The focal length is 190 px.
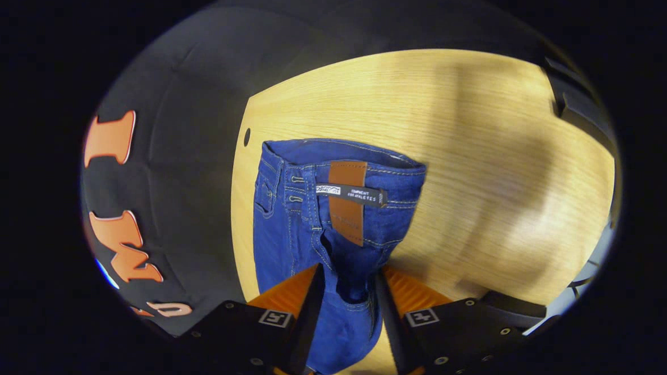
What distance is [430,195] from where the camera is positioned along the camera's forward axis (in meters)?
0.10

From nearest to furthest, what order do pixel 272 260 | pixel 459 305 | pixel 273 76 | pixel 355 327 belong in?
pixel 459 305 → pixel 355 327 → pixel 272 260 → pixel 273 76

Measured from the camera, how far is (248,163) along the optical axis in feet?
1.19

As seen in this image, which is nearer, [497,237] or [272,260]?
[497,237]

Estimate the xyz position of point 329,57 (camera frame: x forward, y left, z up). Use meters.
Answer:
(0.432, 0.022, 0.464)

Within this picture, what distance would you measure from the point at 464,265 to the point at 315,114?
0.673 ft

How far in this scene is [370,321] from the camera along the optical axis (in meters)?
0.11

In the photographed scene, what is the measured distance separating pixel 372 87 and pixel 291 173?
115mm

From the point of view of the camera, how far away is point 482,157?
0.240 ft

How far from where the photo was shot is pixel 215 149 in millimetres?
429

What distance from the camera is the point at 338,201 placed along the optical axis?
0.12m

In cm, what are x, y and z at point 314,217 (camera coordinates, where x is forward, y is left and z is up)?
(13.6, 1.5, -2.6)

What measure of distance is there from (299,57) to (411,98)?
50.6 cm

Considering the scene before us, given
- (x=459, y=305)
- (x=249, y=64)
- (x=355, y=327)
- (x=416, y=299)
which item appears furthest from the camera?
(x=249, y=64)

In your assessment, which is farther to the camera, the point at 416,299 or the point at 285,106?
the point at 285,106

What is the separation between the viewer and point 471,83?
2.75 inches

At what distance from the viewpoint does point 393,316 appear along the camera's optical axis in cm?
6.3

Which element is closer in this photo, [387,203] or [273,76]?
[387,203]

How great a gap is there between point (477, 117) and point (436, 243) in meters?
0.09

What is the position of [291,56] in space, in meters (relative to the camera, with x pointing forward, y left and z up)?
(0.394, 0.134, 0.440)

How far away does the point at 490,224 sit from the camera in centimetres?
6.9

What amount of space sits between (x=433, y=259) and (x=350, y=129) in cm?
13.0

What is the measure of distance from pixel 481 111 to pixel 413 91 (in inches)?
2.02
